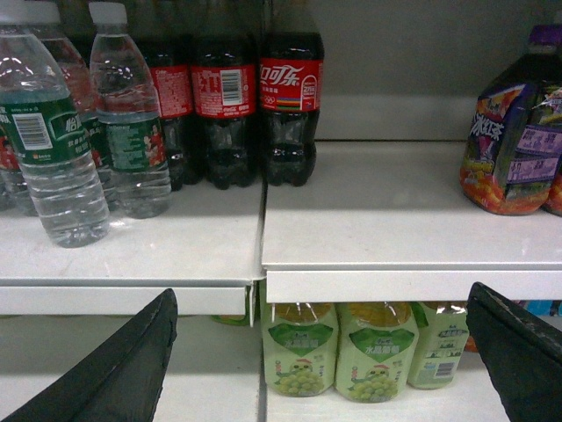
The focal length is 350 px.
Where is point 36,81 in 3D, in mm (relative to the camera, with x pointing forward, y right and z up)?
(288, -210, 115)

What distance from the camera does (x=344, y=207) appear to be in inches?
16.79

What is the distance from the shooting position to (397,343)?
419mm

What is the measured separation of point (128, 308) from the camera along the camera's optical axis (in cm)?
33.1

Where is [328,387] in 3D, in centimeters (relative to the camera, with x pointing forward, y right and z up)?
(48.5, 5.8, -23.6)

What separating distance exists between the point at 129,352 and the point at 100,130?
14.64 inches

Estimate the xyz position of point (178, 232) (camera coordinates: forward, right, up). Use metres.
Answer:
(0.396, -0.124, -0.016)

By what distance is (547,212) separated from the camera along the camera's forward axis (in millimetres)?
416

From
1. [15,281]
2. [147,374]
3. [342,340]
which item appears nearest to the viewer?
[147,374]

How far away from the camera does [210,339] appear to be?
1.843ft

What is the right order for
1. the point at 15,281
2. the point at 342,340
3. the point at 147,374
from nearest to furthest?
1. the point at 147,374
2. the point at 15,281
3. the point at 342,340

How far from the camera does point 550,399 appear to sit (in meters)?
0.071

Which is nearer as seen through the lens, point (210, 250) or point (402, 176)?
point (210, 250)

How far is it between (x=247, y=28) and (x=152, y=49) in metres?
0.133

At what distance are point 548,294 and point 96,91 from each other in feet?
1.593

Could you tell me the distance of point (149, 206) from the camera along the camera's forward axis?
41.2 centimetres

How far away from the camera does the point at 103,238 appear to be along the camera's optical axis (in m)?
0.382

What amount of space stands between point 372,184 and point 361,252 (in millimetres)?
173

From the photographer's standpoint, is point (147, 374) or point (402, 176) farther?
point (402, 176)

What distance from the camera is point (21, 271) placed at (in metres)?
0.333

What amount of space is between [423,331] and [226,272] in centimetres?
26.7

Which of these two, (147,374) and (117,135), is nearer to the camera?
(147,374)

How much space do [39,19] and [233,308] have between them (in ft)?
1.069
